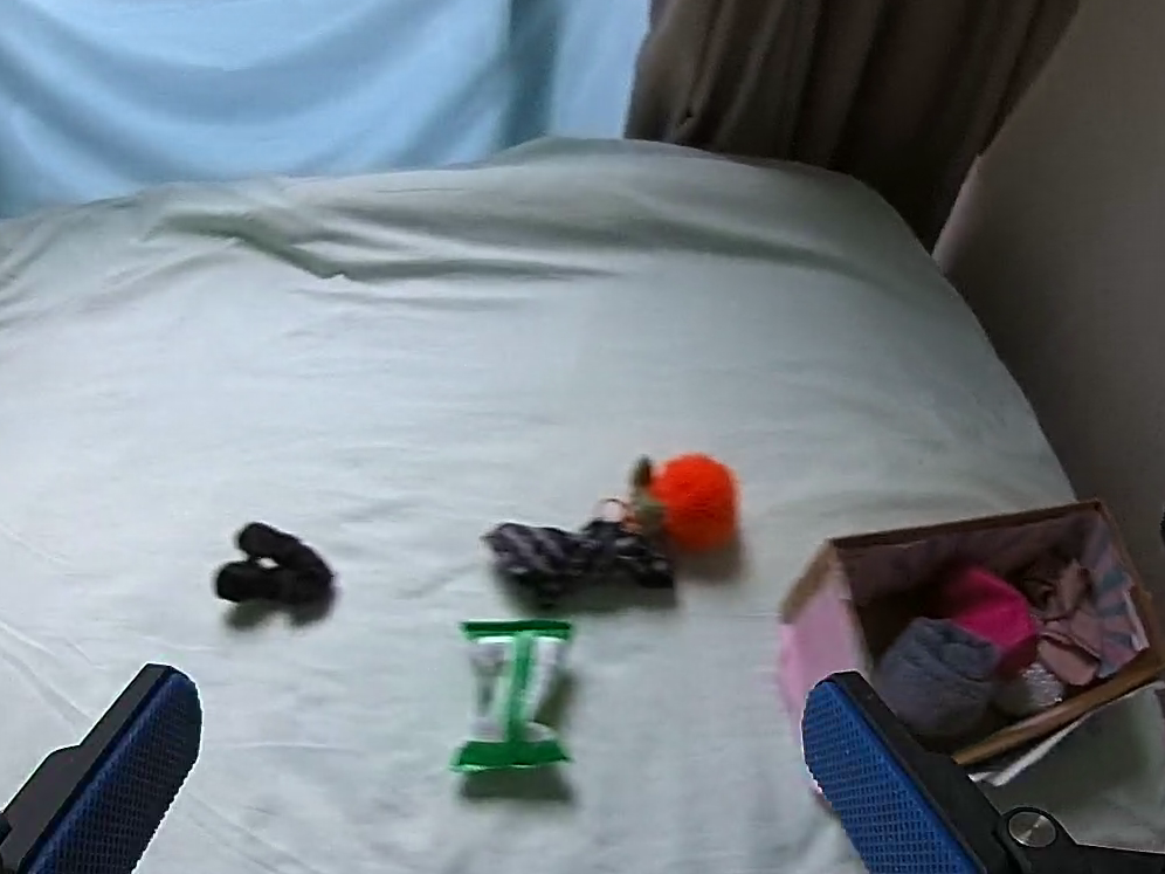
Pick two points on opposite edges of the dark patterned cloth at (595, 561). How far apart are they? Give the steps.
Physical span ≈ 12.6 cm
Edge pixels: (497, 566), (668, 558)
Span in pixels = √((668 - 497)² + (566 - 558)²) = 171 px
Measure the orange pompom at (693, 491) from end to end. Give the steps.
Physical span ≈ 7.3 cm
Edge pixels: (677, 458), (720, 545)
Span in pixels = √((720 - 677)² + (545 - 458)²) = 97 px
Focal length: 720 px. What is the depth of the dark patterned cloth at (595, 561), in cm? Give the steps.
Distance from the camera = focal length · physical span / span in pixels = 720 · 12.6 / 171 = 53.1 cm
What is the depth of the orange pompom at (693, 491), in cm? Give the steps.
Distance from the camera = focal length · physical span / span in pixels = 720 · 7.3 / 97 = 54.2 cm
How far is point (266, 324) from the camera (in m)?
0.651
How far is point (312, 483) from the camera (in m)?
0.559
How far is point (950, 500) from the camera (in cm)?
59.7
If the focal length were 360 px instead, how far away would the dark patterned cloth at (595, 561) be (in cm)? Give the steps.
Distance from the camera = focal length · physical span / span in pixels = 360 · 12.6 / 171 = 26.5 cm
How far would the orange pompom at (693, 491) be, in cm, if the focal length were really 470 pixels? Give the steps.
Distance from the camera = focal length · physical span / span in pixels = 470 · 7.3 / 97 = 35.4 cm
